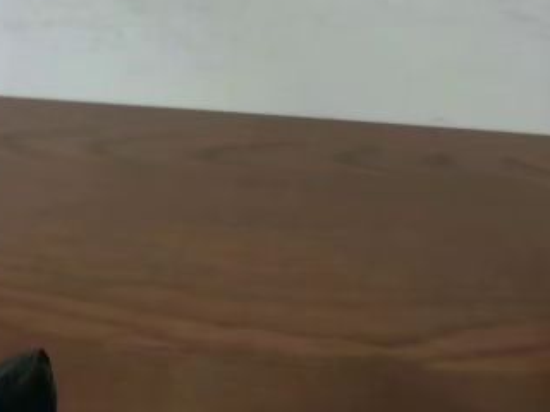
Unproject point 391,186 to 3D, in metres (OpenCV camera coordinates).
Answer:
(0.104, -0.018, 0.492)

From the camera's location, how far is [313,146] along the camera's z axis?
1.821 feet

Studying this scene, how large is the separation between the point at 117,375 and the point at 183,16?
395 millimetres

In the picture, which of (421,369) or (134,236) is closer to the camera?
(421,369)

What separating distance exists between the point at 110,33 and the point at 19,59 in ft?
0.369

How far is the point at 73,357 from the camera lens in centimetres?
32.5

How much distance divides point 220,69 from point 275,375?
1.268ft

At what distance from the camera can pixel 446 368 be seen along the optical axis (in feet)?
1.027

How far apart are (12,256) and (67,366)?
0.395 ft

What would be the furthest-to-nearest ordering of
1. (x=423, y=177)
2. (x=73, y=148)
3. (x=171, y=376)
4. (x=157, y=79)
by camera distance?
(x=157, y=79) > (x=73, y=148) > (x=423, y=177) > (x=171, y=376)

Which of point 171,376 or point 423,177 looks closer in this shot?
point 171,376

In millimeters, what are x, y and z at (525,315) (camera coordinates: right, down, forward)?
(163, 71, 349)

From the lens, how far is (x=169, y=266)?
1.294 feet

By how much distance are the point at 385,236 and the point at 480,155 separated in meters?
0.185

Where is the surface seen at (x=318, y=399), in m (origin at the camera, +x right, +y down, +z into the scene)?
(0.024, 0.103, 0.298)

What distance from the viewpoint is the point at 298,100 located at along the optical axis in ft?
2.012

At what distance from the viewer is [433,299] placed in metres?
0.364

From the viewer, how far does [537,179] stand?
50.4 centimetres

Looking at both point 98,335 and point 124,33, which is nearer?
point 98,335

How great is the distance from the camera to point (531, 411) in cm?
28.6

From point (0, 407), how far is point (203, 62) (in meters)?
0.555

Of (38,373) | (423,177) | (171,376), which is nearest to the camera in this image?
(38,373)

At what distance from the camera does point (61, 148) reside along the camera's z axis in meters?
0.549
